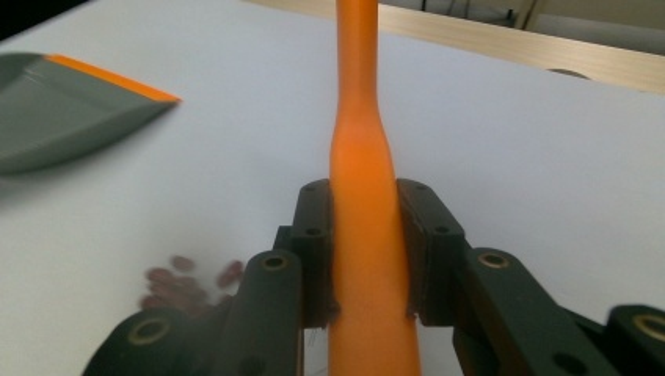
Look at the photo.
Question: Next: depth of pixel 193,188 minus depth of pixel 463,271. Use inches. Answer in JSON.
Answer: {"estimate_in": 6.1}

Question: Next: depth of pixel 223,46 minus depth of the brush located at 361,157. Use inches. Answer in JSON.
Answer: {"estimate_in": 10.0}

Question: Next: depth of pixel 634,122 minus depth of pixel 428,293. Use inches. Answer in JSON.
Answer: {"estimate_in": 6.3}

